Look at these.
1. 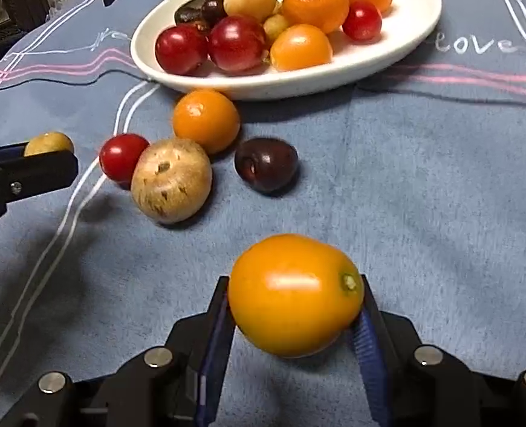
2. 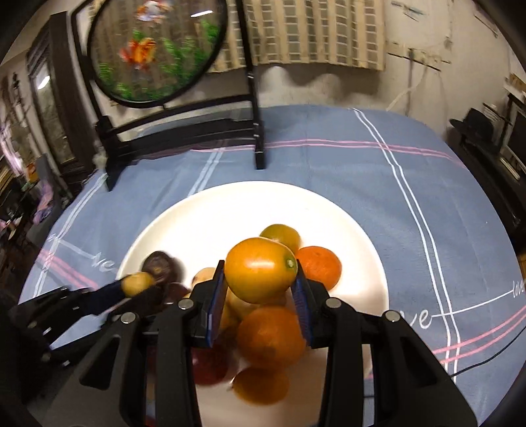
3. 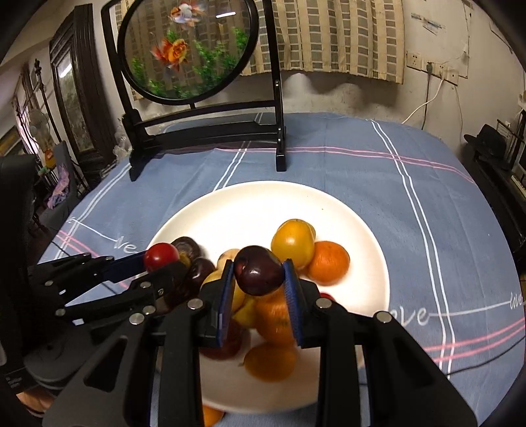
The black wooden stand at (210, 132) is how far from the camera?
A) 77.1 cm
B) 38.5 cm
B)
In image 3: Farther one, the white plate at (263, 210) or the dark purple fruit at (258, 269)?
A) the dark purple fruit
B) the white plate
B)
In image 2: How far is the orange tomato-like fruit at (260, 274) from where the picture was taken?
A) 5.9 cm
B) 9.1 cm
B)
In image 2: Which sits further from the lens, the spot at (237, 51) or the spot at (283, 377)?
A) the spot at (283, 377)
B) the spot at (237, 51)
B)
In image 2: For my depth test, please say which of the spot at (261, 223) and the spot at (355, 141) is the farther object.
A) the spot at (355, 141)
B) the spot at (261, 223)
A)
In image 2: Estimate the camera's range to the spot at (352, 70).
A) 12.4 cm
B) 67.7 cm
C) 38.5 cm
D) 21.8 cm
B)
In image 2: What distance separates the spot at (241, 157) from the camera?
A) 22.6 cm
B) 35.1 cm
B)
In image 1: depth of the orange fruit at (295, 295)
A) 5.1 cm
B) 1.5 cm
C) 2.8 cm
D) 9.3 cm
D)
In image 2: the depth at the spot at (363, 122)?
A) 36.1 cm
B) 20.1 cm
A)
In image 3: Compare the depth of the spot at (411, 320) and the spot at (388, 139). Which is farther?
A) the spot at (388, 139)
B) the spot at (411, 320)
A)
